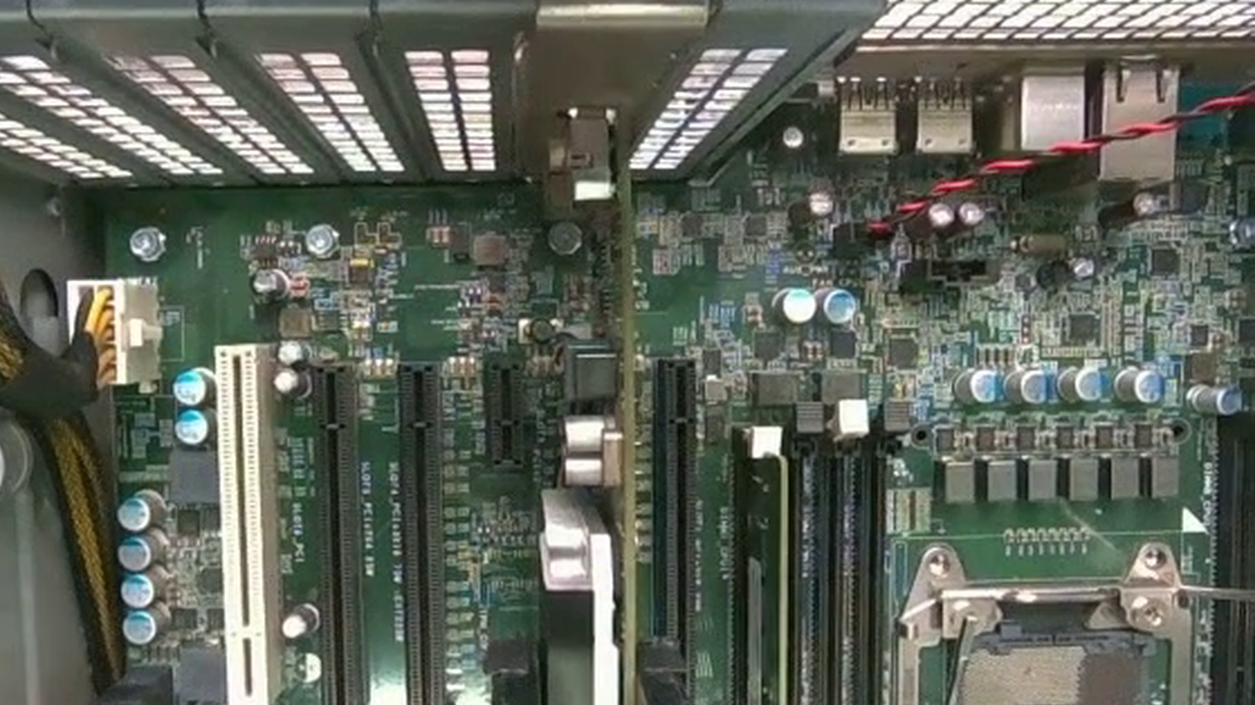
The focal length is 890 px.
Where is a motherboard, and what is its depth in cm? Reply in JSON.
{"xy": [923, 519], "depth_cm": 21.9}
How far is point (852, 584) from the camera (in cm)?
21.9
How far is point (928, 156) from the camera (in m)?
0.211
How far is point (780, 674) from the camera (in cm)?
21.8
